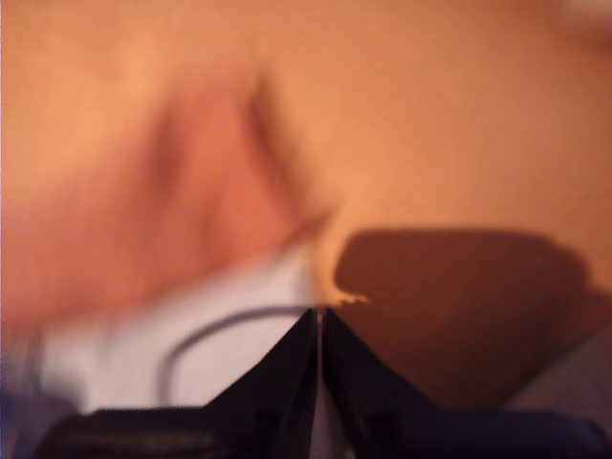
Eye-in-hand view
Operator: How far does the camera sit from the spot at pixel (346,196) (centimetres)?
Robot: That's 18.2 cm.
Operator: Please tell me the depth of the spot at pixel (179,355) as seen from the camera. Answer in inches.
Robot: The depth is 6.4 in.
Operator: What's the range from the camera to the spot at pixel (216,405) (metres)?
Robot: Roughly 0.078 m from the viewpoint.
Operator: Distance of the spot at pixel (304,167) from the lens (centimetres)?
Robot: 18.3 cm.
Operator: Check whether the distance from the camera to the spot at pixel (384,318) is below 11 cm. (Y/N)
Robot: N
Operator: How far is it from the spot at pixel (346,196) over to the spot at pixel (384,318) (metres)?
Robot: Looks like 0.053 m.
